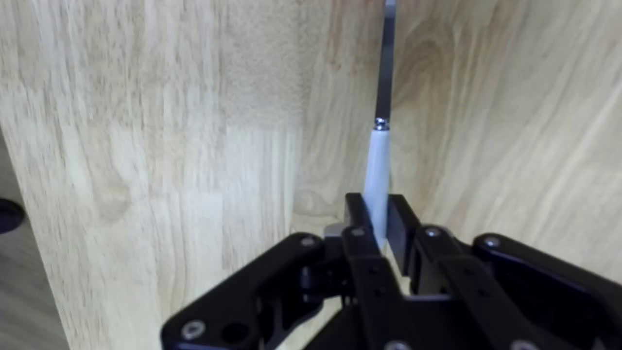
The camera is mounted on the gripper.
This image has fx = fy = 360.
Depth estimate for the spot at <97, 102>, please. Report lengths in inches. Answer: 8.6 inches
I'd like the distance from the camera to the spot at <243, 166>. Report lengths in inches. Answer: 9.7 inches
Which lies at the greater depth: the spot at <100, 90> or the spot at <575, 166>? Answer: the spot at <575, 166>
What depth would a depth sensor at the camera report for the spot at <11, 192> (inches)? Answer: 40.7 inches
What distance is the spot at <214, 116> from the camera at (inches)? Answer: 8.9 inches
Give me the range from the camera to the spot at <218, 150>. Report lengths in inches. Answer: 9.4 inches
